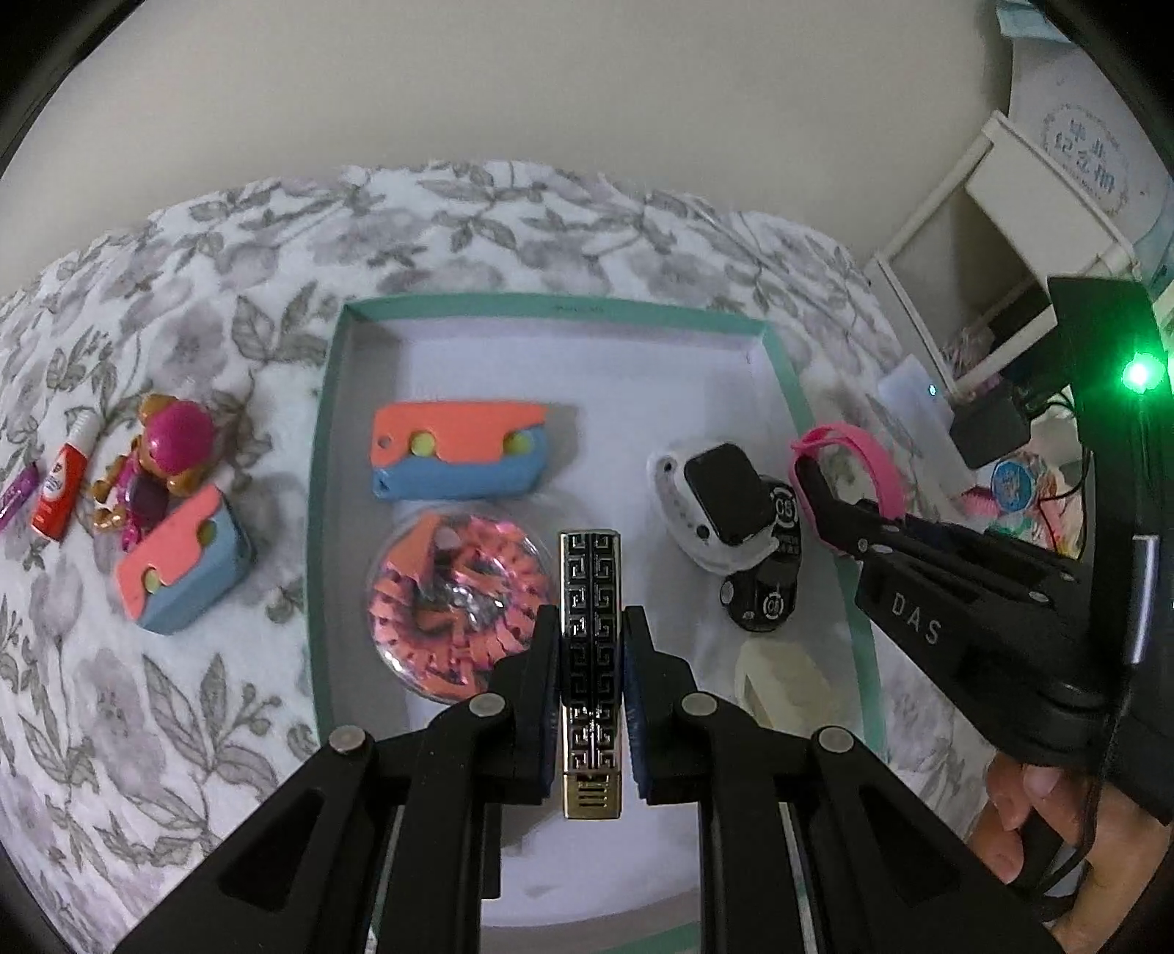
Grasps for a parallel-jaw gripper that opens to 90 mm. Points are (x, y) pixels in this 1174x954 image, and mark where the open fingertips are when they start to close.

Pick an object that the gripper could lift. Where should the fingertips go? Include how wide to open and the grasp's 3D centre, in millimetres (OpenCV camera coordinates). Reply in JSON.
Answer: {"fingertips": [[641, 443], [733, 602]], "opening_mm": 79, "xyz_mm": [43, 7, 187]}

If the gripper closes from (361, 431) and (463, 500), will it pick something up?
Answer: No

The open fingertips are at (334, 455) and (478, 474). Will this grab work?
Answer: No

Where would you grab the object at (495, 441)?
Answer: [[474, 557], [522, 384]]

